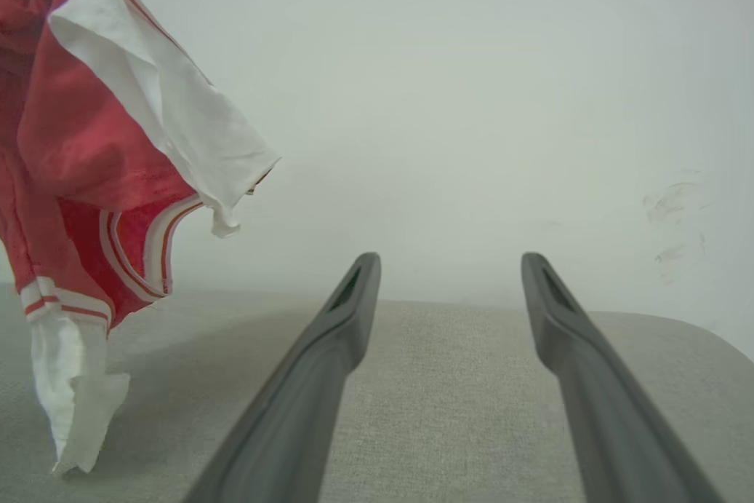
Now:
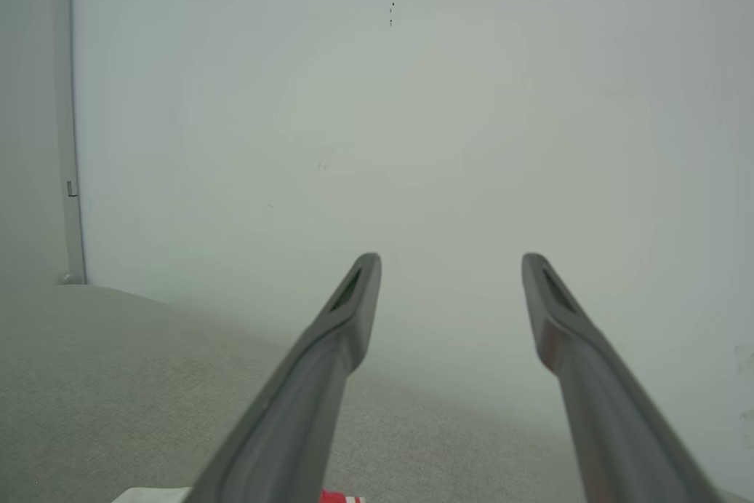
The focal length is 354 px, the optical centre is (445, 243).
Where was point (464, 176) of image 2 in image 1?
[372, 83]
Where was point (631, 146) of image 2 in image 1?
[528, 23]
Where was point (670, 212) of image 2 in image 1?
[573, 84]
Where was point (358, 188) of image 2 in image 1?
[264, 118]
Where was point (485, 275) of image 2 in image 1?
[415, 182]
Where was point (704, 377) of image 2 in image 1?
[623, 232]
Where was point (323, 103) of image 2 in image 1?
[201, 29]
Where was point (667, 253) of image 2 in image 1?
[575, 125]
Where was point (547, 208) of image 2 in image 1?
[460, 102]
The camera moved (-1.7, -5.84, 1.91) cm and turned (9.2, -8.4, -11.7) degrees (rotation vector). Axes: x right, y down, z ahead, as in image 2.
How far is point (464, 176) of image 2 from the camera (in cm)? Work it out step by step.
In image 1: (372, 83)
Lens distortion: small
Corrected for the turn = (372, 83) rotated by (-9.2, 8.4, 11.7) degrees = (453, 143)
Disparity in y = 143 - 176 = -33 px
Pixels from centre = 143 - 243 = -100 px
Depth = (focal length · move down - pixels from centre · move ahead) / disparity = (354 · (-5.84) - (-100) · 1.91) / (-33) = (-2067.36 - (-191)) / (-33) = -1876.36 / (-33) = 56.9 cm
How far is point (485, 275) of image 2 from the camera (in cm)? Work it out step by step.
In image 1: (415, 182)
Lens distortion: small
Corrected for the turn = (415, 182) rotated by (-9.2, 8.4, 11.7) degrees = (474, 240)
Disparity in y = 240 - 275 = -35 px
Pixels from centre = 240 - 243 = -3 px
Depth = (focal length · move down - pixels from centre · move ahead) / disparity = (354 · (-5.84) - (-3) · 1.91) / (-35) = (-2067.36 - (-5.73)) / (-35) = -2061.63 / (-35) = 58.9 cm
